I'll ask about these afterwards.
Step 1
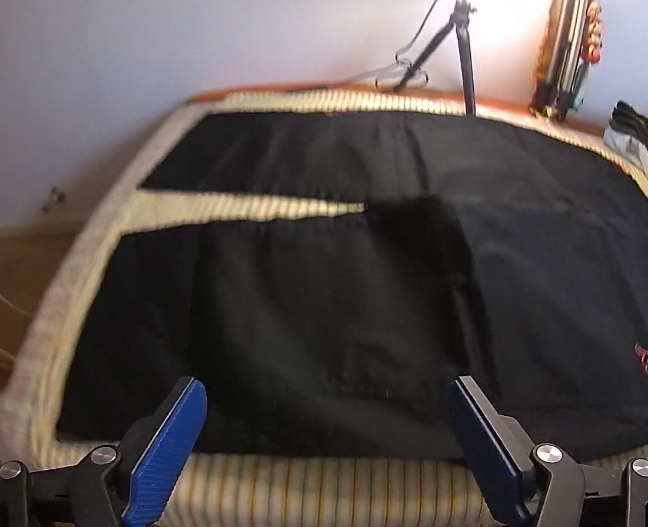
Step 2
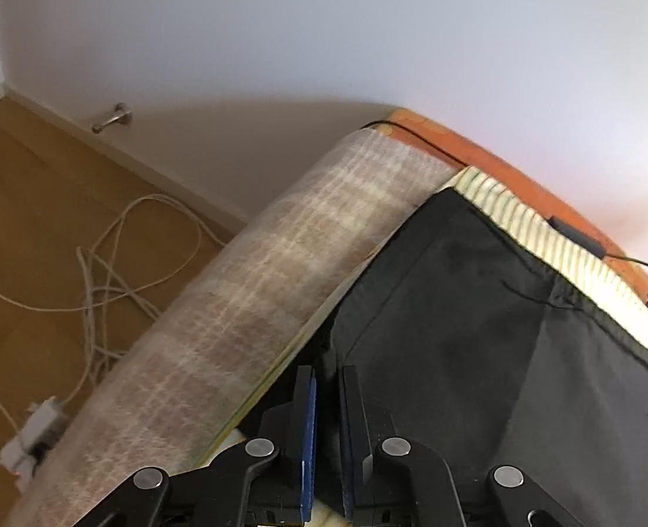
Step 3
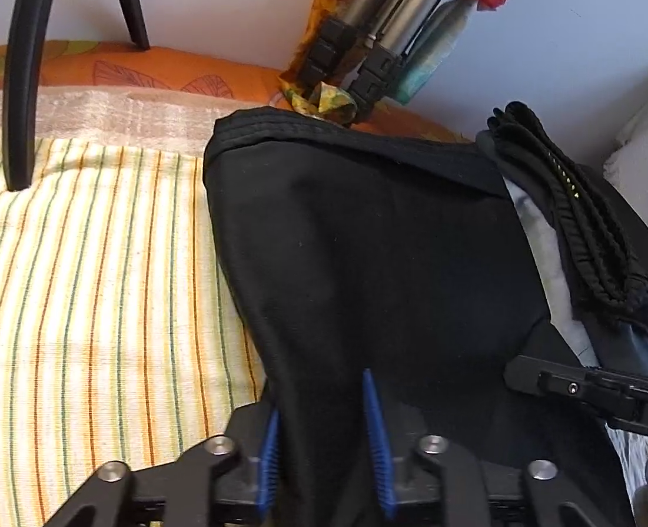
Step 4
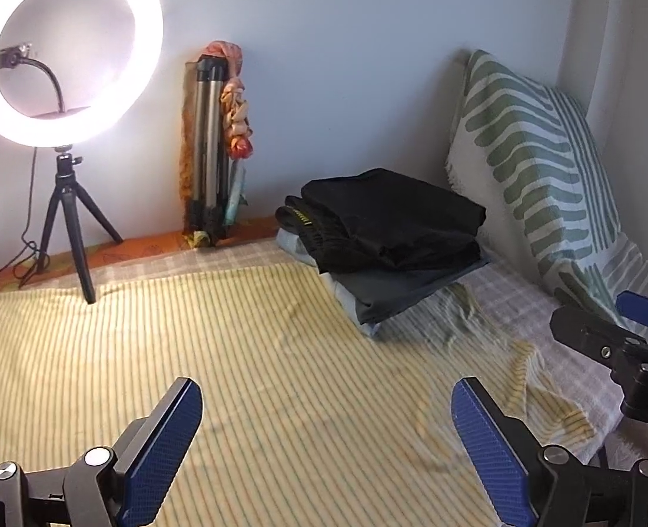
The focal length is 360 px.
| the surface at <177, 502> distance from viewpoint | 227 millimetres |
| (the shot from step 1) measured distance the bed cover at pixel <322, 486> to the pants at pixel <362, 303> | 121 millimetres |
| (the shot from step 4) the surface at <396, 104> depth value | 677 millimetres |
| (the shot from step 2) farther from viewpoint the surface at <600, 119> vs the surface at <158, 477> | the surface at <600, 119> |
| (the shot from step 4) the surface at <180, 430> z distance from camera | 89 millimetres |
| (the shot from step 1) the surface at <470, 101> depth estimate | 462 millimetres |
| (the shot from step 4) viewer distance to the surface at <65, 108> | 346 millimetres |
